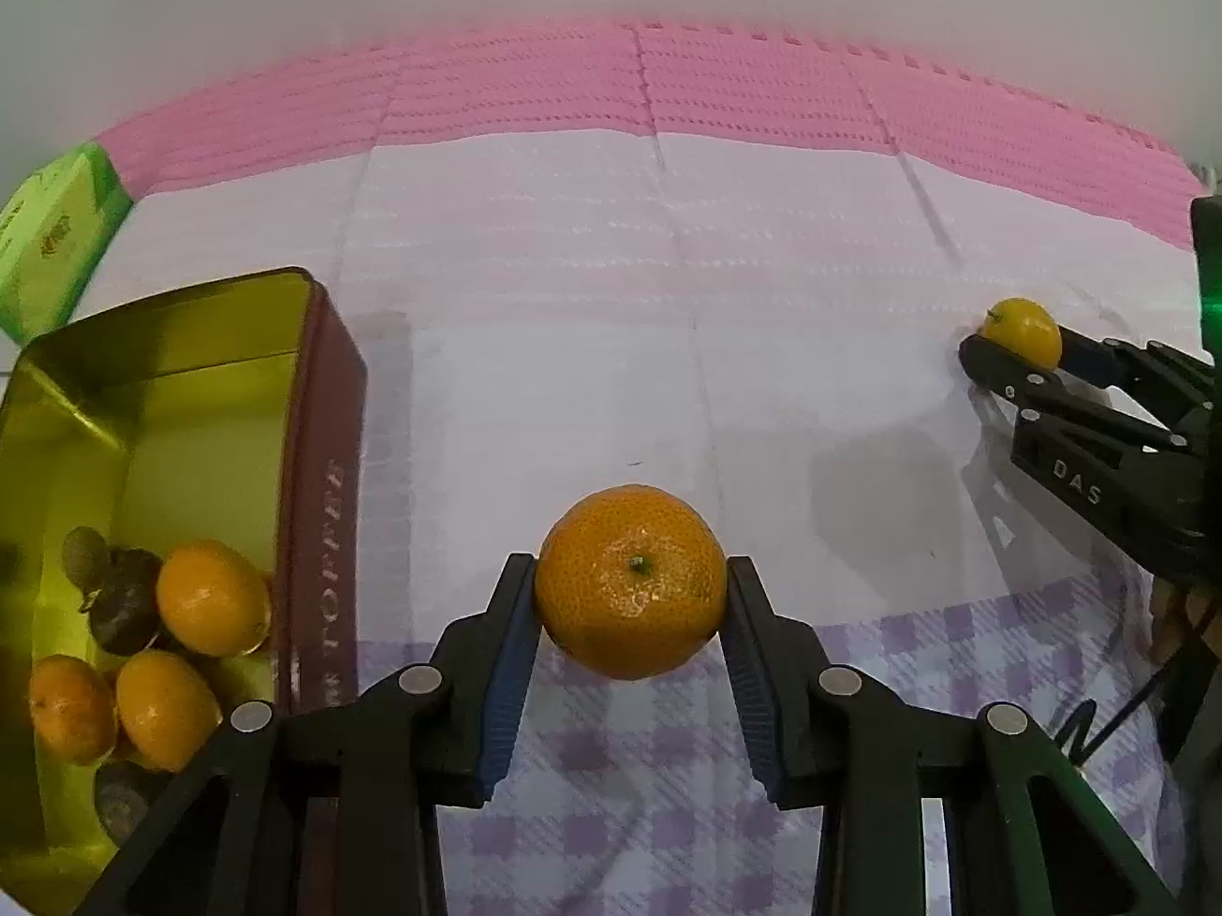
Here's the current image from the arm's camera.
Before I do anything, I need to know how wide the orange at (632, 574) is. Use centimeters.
3.5 cm

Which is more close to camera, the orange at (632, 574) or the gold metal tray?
the orange

